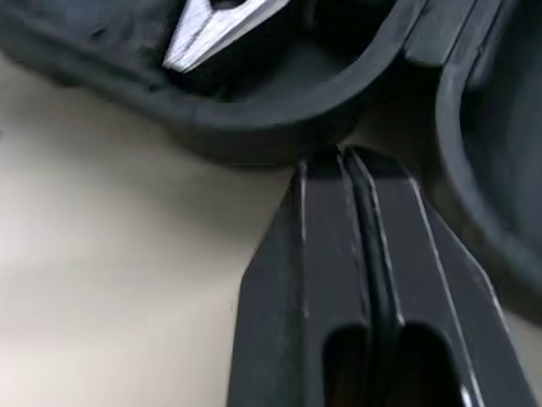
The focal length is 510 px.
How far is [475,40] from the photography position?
0.273 feet

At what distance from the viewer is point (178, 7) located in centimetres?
9.6

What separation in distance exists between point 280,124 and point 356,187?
0.056ft

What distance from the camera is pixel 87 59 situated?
3.54 inches

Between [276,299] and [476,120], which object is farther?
[476,120]

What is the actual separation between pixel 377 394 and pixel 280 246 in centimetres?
2.1

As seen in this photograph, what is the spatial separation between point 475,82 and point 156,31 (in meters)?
0.057

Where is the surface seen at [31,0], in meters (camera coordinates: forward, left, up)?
(0.097, 0.045, 0.038)

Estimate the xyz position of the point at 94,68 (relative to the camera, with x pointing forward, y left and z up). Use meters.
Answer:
(0.090, 0.031, 0.024)

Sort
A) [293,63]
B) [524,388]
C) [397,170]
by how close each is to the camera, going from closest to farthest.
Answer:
[524,388]
[397,170]
[293,63]

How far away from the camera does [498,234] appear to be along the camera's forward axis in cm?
7.1

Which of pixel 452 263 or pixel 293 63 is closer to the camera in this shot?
pixel 452 263

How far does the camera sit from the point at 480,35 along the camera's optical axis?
8.3 cm

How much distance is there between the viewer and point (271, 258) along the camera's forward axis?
65 mm

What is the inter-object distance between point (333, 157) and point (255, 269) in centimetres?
2.4

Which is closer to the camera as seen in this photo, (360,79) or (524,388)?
(524,388)

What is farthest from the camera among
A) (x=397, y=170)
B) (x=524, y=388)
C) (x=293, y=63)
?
(x=293, y=63)

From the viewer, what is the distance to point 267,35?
9.6 centimetres

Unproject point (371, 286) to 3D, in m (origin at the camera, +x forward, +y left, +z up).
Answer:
(0.060, -0.012, -0.010)

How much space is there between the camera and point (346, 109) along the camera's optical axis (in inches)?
3.29

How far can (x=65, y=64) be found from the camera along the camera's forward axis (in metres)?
0.091

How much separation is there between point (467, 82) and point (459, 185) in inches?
0.76
